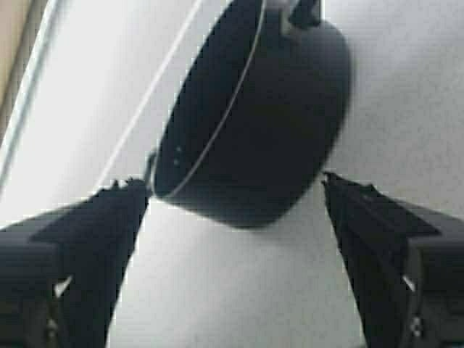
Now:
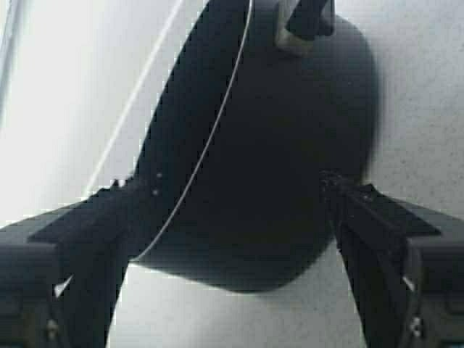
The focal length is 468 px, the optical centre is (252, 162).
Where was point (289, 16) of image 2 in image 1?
[290, 14]
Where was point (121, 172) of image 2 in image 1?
[132, 164]
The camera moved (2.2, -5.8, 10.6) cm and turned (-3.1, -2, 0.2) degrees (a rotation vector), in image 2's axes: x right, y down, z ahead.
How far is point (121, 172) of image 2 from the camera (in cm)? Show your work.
Match in image 1: (132, 164)
Lens distortion: small
With the camera's turn undone = (132, 164) rotated by (3.1, 2, -0.2) degrees = (149, 139)
Disparity in y = 139 - 172 = -33 px
Pixels from centre = 139 - 162 = -23 px
Depth = (focal length × move down - pixels from centre × move ahead) / disparity = (468 × (-5.8) - (-23) × 10.6) / (-33) = (-2714.4 - (-243.8)) / (-33) = -2470.6 / (-33) = 74.9 cm
